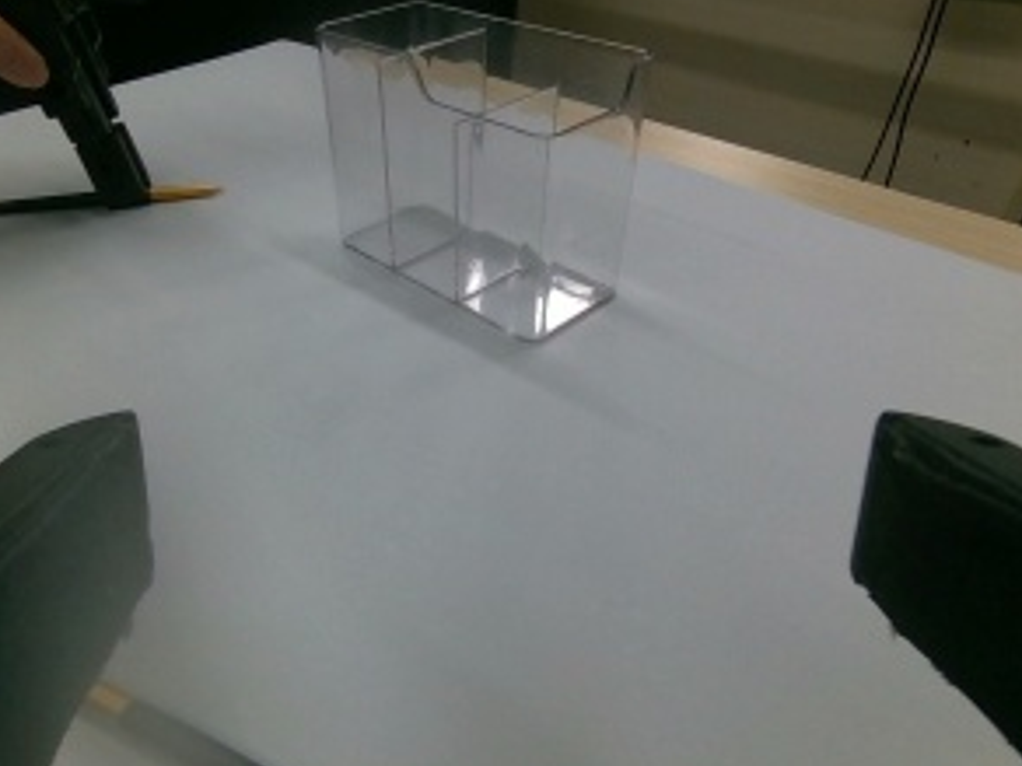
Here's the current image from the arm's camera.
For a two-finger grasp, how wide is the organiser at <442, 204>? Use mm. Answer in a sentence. I'd estimate 129 mm.
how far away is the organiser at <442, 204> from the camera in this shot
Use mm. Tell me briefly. Maybe 302 mm.
